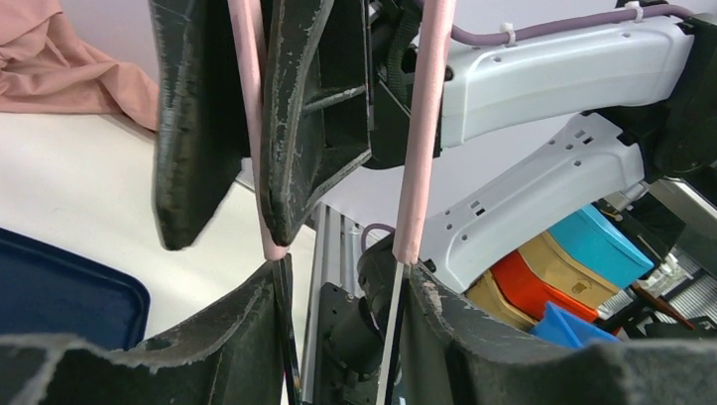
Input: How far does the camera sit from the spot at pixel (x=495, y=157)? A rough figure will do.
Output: Approximately 0.69 metres.
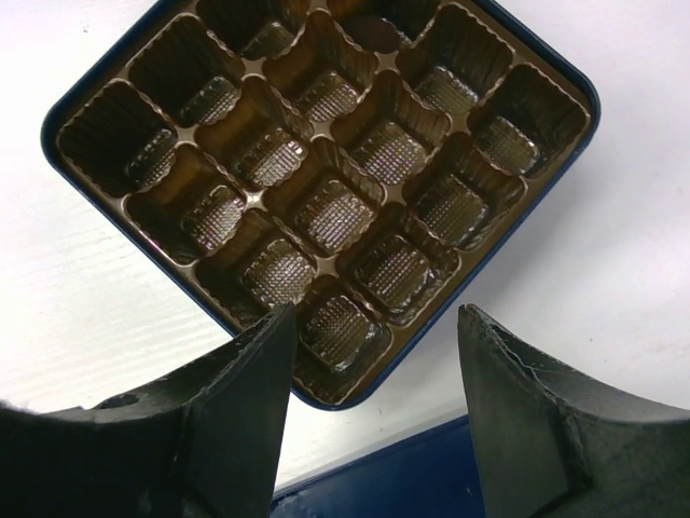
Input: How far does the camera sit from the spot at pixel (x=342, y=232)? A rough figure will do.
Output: Approximately 0.25 metres.
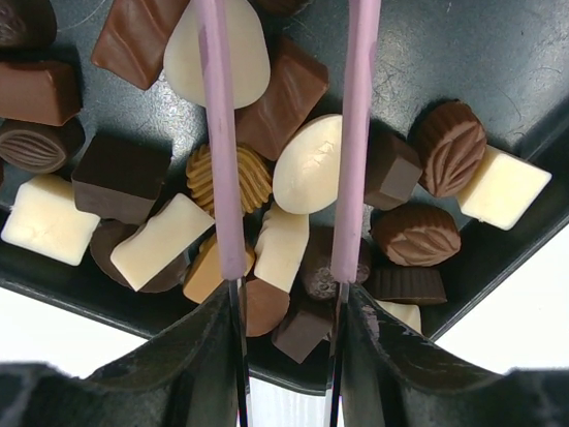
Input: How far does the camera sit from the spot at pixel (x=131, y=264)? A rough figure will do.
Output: Approximately 0.15 metres.
